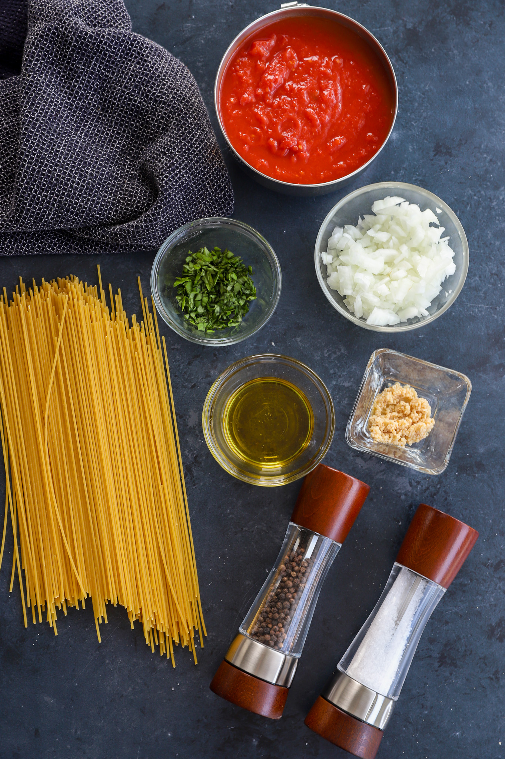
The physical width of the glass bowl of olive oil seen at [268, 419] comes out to 4 inches.
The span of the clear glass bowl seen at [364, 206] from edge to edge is 4 inches.
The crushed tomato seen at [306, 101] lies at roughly 15 inches from the camera.
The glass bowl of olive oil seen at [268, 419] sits 17 inches from the camera.
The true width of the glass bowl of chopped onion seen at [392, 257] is 4 inches.
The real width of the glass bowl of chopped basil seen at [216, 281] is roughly 3 inches.
